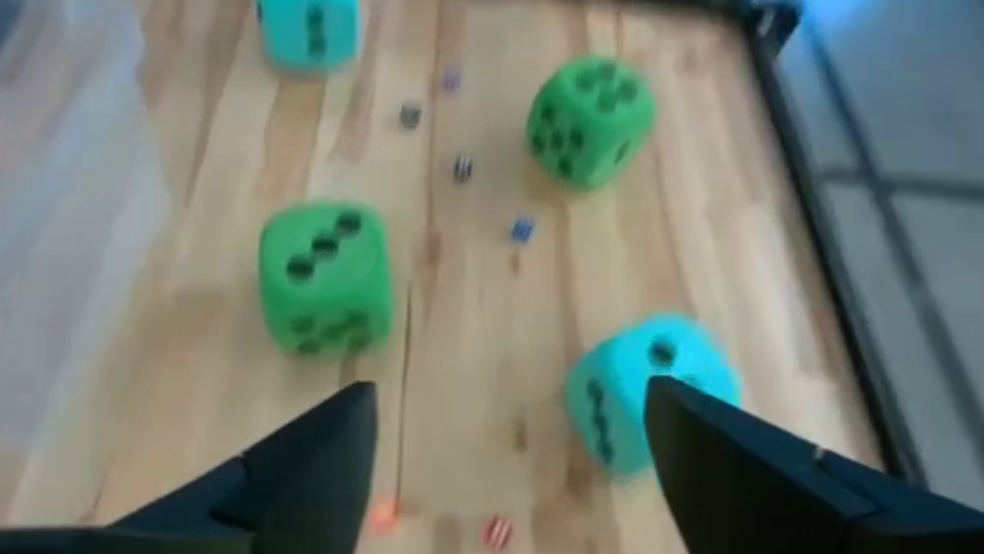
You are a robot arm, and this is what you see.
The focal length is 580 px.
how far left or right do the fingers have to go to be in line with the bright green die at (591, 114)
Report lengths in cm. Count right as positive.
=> +8.3
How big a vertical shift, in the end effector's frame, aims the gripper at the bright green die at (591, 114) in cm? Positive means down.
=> -4.3
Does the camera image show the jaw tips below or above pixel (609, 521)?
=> above
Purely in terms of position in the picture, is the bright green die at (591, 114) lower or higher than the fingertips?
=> higher
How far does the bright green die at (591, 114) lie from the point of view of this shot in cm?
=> 44.6
